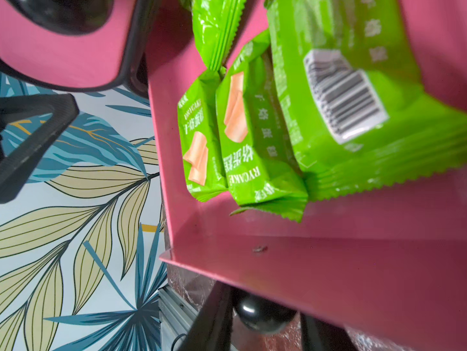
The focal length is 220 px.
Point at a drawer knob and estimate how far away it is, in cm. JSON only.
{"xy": [263, 312], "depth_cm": 7.7}
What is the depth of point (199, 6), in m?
0.123
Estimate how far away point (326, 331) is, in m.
0.064
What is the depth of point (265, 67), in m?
0.108
